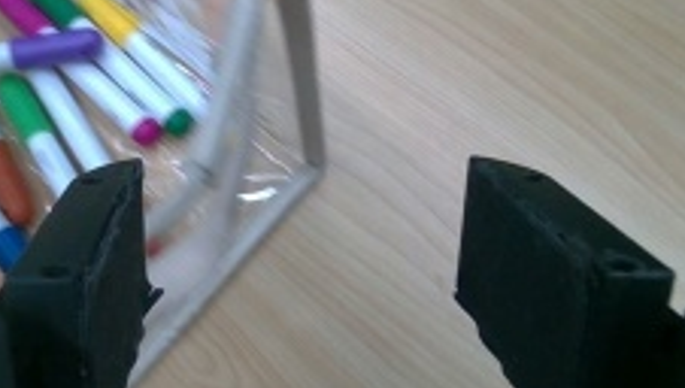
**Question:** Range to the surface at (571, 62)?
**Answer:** 38.1 cm.

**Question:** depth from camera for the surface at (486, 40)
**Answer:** 38.0 cm.

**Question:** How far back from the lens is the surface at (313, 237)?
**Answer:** 32.8 cm.

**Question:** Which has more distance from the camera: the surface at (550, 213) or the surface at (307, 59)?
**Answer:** The surface at (307, 59).

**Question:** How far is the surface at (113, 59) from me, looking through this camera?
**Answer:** 33.2 cm.

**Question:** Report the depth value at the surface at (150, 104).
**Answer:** 32.7 cm.

